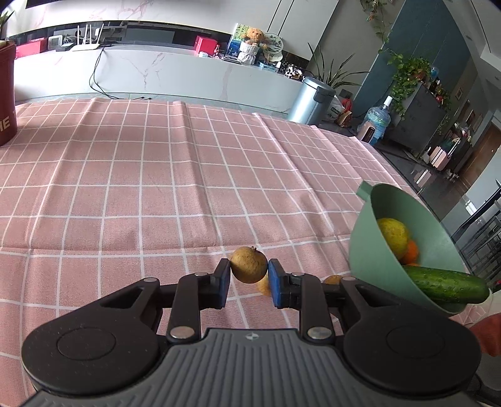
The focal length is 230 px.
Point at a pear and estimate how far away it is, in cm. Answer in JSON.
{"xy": [247, 262], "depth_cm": 14.4}
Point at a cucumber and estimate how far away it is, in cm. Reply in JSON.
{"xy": [434, 284], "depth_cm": 18.7}
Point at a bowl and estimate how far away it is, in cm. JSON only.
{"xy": [373, 263], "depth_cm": 19.5}
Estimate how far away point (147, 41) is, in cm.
124.7
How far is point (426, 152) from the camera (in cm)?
297.2
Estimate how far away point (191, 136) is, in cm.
34.0
